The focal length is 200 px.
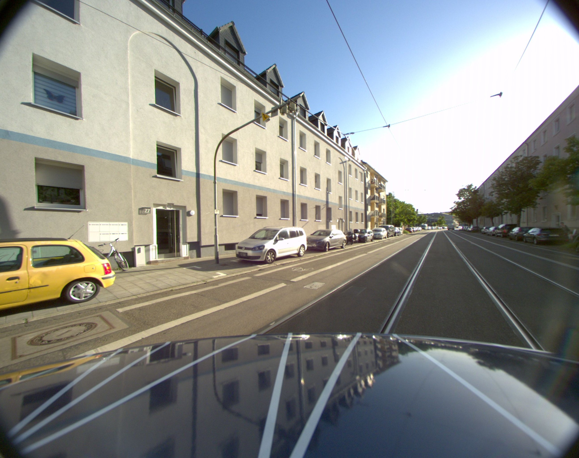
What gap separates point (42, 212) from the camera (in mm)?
6337

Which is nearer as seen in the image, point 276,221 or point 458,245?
point 276,221

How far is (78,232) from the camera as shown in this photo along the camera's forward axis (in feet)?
22.0

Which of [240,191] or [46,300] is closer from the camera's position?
[46,300]

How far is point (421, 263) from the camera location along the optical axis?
9.51 metres

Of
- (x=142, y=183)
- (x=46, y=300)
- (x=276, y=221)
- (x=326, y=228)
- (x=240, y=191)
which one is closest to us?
(x=46, y=300)

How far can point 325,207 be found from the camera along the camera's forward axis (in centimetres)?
2127

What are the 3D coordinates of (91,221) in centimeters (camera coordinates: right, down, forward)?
(-683, -34, 698)

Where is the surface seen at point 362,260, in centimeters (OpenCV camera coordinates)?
(376, 151, 1060)

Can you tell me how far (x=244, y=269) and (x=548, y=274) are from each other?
1077 cm

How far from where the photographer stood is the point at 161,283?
6.40m

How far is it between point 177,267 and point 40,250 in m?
4.72

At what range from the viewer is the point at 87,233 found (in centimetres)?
687

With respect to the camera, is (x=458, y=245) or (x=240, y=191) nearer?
(x=240, y=191)

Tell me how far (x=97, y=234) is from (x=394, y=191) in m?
54.5

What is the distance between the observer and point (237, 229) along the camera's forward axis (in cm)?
1198

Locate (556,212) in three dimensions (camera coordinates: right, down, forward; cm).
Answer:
(2901, -206, 2222)

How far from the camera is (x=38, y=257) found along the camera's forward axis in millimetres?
3961

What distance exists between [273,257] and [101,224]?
20.7 feet

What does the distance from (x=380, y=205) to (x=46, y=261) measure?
4457cm

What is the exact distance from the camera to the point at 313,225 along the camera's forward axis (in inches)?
756

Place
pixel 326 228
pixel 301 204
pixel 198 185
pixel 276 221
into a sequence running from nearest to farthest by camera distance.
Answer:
pixel 198 185, pixel 276 221, pixel 301 204, pixel 326 228

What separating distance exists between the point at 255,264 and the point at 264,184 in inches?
251
